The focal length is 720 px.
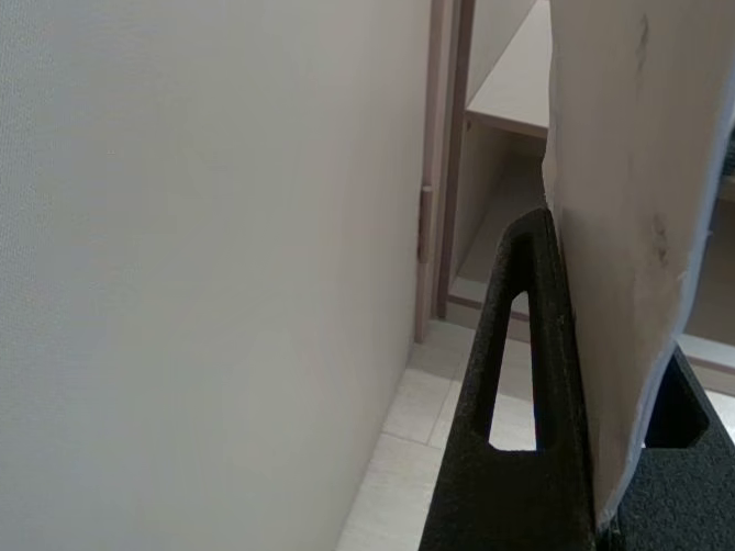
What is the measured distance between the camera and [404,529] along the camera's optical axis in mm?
957

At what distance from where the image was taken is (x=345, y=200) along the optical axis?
683 millimetres

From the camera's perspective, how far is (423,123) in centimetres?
92.7

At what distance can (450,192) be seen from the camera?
41.31 inches

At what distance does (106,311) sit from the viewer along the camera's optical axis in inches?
14.44

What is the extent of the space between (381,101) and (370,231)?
14.3 centimetres

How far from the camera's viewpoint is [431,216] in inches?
39.79

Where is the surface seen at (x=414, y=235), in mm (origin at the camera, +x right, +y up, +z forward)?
(71, 57, 1013)

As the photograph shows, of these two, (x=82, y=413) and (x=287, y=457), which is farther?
(x=287, y=457)

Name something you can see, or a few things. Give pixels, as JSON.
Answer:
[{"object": "card", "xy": [642, 135]}]

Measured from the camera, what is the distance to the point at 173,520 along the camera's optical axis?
482mm

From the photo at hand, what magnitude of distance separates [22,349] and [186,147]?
13.5 centimetres

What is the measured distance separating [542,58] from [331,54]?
0.681 m

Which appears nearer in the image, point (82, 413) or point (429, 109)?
point (82, 413)

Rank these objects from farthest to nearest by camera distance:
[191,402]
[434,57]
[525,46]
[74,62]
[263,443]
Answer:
[525,46] > [434,57] > [263,443] > [191,402] > [74,62]

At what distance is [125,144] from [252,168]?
0.136 metres

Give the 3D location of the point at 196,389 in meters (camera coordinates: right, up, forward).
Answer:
(-0.104, -0.071, 0.474)

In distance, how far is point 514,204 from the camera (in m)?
1.354
